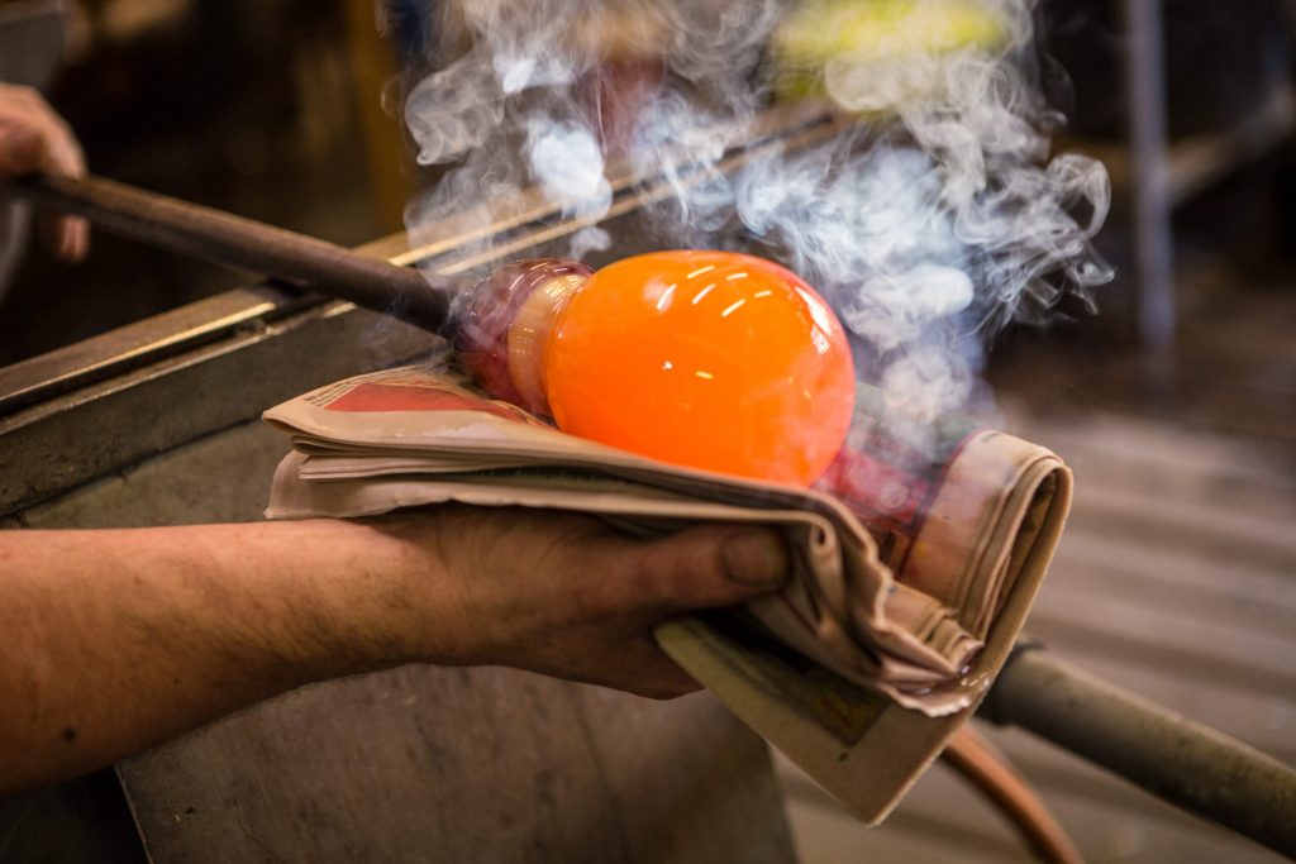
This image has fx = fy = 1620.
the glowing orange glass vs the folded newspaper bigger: folded newspaper
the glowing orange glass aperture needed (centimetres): 7.4
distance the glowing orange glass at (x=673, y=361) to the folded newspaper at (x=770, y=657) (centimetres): 10.6
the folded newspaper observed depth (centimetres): 54.5
